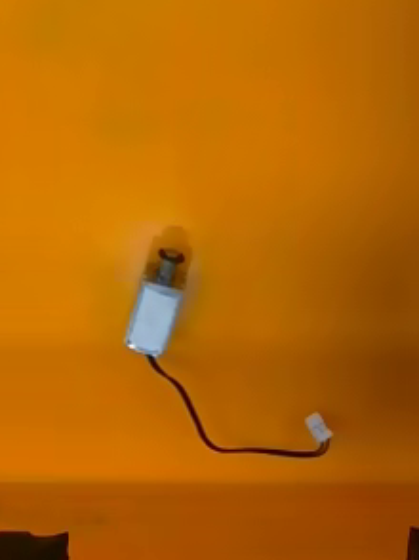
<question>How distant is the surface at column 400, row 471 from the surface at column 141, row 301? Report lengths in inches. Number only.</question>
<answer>4</answer>
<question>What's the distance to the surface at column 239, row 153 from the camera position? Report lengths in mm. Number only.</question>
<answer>178</answer>
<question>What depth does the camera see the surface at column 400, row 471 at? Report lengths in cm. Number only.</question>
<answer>23</answer>
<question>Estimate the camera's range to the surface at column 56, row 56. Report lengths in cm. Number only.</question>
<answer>17</answer>
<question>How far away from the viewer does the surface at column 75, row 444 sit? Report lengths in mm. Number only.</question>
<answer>229</answer>
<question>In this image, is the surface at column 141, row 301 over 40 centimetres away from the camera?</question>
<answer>no</answer>
